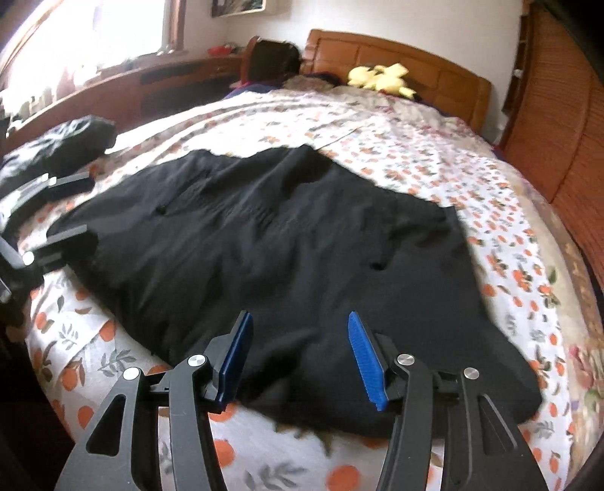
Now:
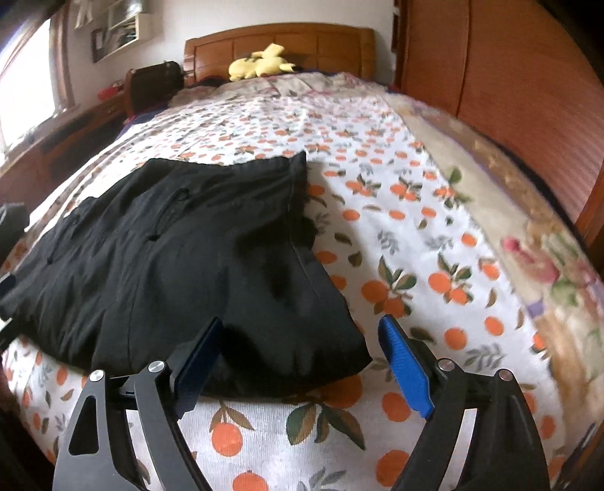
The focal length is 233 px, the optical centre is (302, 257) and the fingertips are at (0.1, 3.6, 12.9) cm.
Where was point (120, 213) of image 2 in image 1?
[282, 193]
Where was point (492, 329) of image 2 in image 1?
[552, 411]
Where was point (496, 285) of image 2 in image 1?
[561, 381]
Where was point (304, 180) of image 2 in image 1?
[462, 242]
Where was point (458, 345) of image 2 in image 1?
[534, 417]
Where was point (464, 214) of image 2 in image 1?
[554, 316]
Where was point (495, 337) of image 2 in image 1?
[552, 417]
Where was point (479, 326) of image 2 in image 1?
[547, 407]
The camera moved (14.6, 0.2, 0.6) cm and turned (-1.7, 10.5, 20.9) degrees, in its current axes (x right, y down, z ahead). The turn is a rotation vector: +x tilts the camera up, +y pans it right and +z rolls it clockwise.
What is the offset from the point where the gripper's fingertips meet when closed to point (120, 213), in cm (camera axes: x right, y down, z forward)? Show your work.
Same point in image 1: (282, 193)
Lens distortion: too large to triangulate
Depth by eye ≈ 22.4 cm
Right of the camera ≈ -23.1 cm
Down from the camera ≈ -5.6 cm
Offset = (right, down, depth) − fingertips = (-23.1, -5.6, 22.4) − (0.1, 3.6, 12.9) = (-23.2, -9.2, 9.5) cm
Between the fingers? no
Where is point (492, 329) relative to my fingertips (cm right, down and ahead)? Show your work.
Same point in image 1: (552, 411)
Lens distortion: too large to triangulate
Depth by eye ≈ 14.2 cm
Right of the camera ≈ 16.3 cm
Down from the camera ≈ 6.2 cm
Offset = (right, down, depth) − fingertips = (16.3, 6.2, 14.2) − (0.1, 3.6, 12.9) = (16.2, 2.6, 1.3) cm
Between the fingers? no
